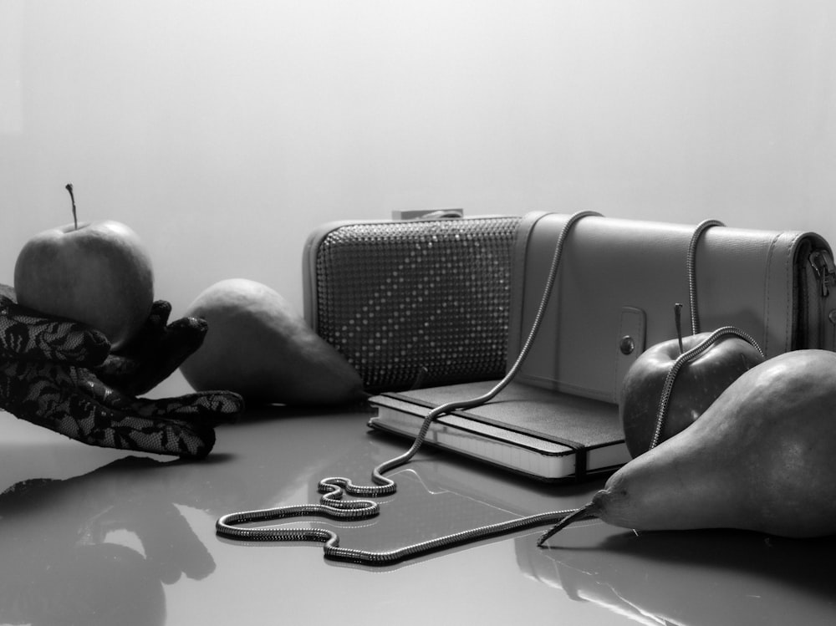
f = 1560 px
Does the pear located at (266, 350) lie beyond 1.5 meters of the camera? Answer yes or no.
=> no
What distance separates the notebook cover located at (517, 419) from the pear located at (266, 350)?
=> Close to 0.197 meters.
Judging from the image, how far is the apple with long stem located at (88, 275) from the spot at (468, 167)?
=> Around 0.454 meters, point to point.
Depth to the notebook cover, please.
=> Depth: 0.824 meters.
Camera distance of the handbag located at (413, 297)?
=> Roughly 0.991 meters from the viewpoint.
